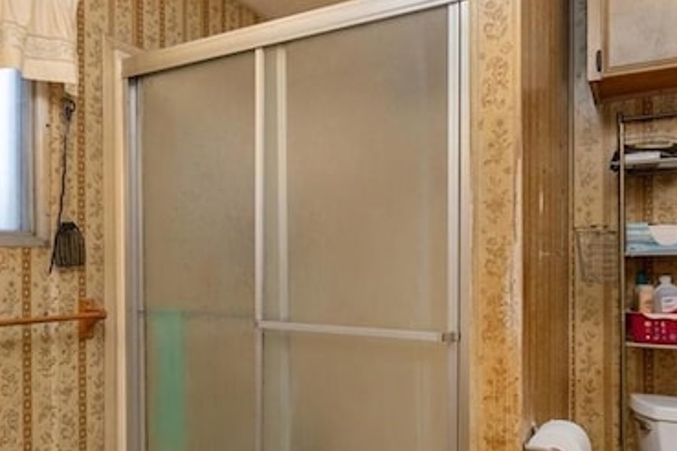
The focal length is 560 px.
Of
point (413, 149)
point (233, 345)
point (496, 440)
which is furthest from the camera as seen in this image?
point (233, 345)

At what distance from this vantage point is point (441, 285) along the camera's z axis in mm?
1415

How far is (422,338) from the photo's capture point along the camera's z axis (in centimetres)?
142

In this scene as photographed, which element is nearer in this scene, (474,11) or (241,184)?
(474,11)

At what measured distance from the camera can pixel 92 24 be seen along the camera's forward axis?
1.92 meters

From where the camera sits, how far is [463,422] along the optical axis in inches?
53.3

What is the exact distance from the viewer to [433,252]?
1.43 metres

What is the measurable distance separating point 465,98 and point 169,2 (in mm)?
1402

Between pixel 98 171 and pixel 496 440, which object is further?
pixel 98 171

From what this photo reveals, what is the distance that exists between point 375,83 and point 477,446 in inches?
37.9

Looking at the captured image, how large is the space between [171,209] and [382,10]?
947 millimetres

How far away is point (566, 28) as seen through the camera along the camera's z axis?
2.08 m

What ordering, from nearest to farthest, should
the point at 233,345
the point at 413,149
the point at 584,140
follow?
the point at 413,149 → the point at 233,345 → the point at 584,140

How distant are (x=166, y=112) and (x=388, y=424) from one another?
4.18 feet

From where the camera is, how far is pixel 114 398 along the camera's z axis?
1903 millimetres

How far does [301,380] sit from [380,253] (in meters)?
0.46

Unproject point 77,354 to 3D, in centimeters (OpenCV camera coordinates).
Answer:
(-88, 44, 181)

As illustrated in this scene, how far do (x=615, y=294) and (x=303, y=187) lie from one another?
1.22 meters

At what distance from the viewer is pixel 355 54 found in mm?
1588

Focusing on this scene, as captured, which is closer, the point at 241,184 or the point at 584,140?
the point at 241,184

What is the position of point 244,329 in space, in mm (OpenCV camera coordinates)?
(-298, 331, 1731)

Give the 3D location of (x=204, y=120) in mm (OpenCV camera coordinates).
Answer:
(-445, -343, 1864)

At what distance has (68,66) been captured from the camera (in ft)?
5.69
